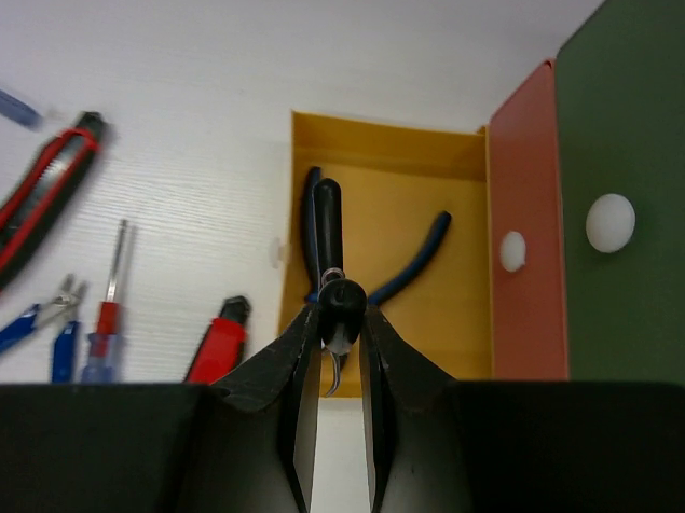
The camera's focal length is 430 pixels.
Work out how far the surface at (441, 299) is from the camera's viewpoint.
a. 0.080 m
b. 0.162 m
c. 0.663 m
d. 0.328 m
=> d
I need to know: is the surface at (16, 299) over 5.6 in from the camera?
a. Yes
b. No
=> a
